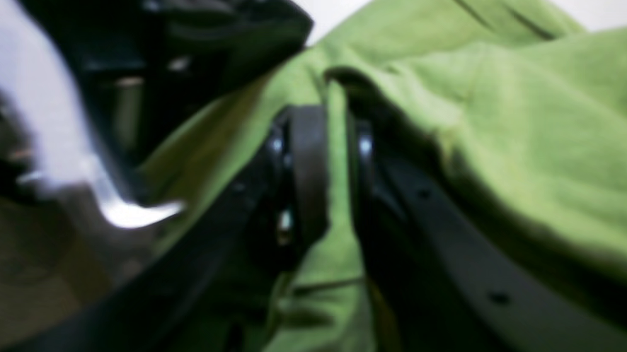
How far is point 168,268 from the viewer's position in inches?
2.58

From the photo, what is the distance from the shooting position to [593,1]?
0.163 meters

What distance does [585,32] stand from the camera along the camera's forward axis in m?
0.149

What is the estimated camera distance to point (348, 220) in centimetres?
9.7

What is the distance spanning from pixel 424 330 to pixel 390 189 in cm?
2.9

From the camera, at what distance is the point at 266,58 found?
0.144 meters

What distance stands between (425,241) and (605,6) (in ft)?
0.550

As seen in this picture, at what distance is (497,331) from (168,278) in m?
0.049

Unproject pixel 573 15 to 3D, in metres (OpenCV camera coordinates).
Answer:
(0.115, -0.071, 0.163)

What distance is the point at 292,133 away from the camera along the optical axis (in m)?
0.098

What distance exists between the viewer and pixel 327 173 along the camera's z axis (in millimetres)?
95

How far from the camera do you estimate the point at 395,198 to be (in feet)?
0.268

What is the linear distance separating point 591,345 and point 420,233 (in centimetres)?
2.9

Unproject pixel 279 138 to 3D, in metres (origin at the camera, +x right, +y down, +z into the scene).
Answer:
(-0.009, -0.010, 0.100)

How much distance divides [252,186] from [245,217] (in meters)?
0.011

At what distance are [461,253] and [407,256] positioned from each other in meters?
0.013

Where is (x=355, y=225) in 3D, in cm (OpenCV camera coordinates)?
(1.1, 1.2, 9.7)

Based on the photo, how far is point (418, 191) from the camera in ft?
0.268
